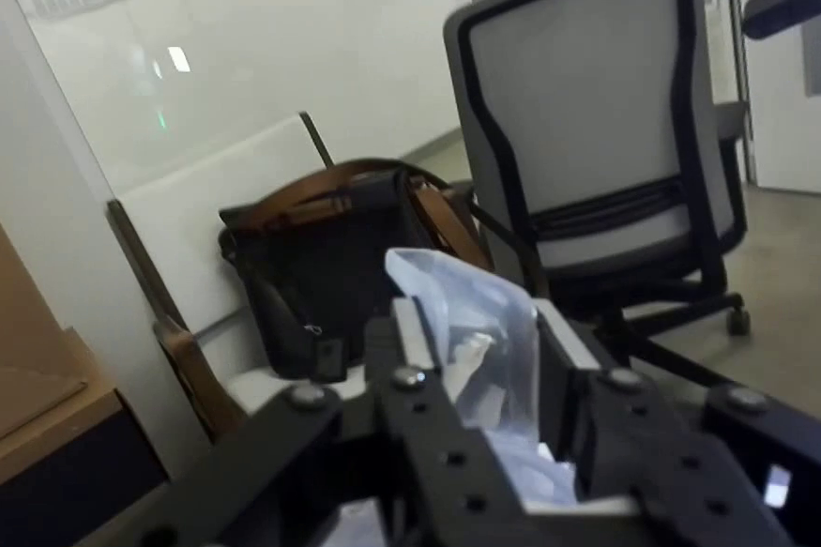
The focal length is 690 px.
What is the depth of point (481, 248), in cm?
127.8
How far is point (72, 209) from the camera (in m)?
1.243
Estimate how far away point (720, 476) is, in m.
0.095
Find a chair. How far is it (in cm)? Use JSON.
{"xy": [587, 108], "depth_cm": 122.6}
